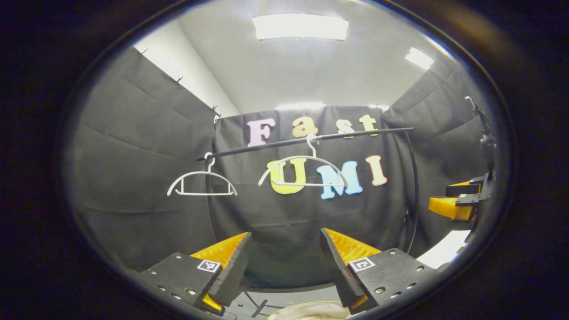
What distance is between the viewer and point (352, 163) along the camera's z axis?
105.5 centimetres

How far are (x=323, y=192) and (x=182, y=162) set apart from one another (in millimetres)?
1062

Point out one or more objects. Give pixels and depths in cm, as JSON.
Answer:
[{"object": "rail", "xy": [341, 135], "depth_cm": 49.9}]

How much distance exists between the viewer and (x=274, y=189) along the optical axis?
3.362ft

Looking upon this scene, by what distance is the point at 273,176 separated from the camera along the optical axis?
42.01 inches

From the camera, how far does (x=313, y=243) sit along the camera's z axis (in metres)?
0.852

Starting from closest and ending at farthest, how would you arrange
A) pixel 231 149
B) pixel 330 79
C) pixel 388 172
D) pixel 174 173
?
1. pixel 174 173
2. pixel 388 172
3. pixel 231 149
4. pixel 330 79

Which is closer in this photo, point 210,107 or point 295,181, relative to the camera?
point 295,181

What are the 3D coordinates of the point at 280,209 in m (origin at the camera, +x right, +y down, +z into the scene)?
(-0.023, 0.391, 0.967)

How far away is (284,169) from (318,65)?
2.105m

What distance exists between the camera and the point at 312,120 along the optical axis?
4.147ft

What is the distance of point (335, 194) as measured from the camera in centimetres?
97.4

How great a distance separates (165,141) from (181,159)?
0.668 ft

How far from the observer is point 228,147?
123.6 cm

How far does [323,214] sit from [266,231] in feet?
1.415

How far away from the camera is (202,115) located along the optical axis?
3.836ft

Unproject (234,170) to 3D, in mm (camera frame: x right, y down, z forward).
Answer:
(-405, 90, 1102)

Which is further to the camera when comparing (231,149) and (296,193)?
(231,149)
